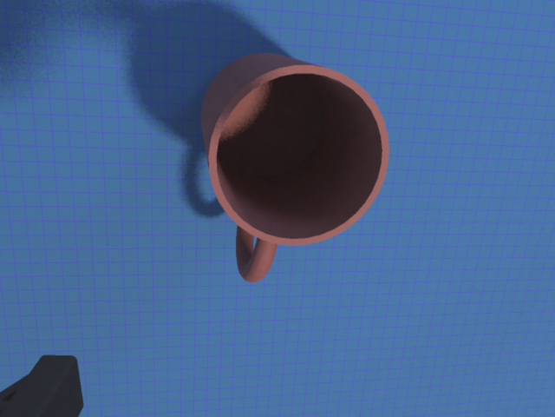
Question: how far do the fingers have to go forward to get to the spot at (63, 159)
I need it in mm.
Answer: 193 millimeters.

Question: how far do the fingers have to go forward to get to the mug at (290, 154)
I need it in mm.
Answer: 212 millimeters.

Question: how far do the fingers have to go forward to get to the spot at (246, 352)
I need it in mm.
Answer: 209 millimeters.

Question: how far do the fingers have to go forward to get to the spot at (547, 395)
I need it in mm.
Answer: 252 millimeters.

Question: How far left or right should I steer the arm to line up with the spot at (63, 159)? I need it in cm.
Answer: 13 centimeters to the left.

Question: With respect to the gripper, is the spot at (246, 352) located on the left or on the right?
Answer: Left.

